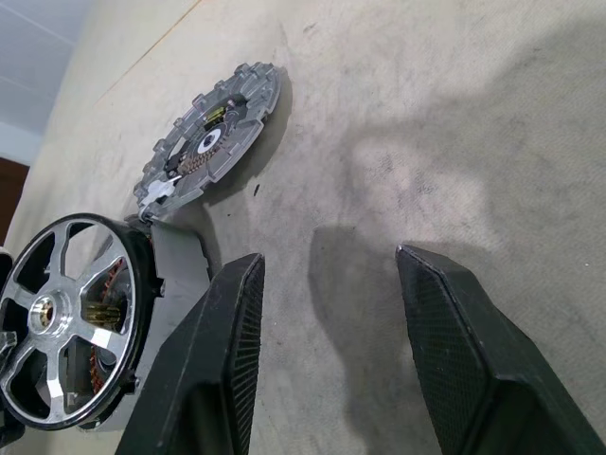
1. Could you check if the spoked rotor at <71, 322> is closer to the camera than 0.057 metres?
No
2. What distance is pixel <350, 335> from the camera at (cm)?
10.7 centimetres
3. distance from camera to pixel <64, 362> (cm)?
13.9 centimetres
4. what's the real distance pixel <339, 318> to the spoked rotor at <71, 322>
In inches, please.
4.1 inches
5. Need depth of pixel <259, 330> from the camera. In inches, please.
3.6 inches
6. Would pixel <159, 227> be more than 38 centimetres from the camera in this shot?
No
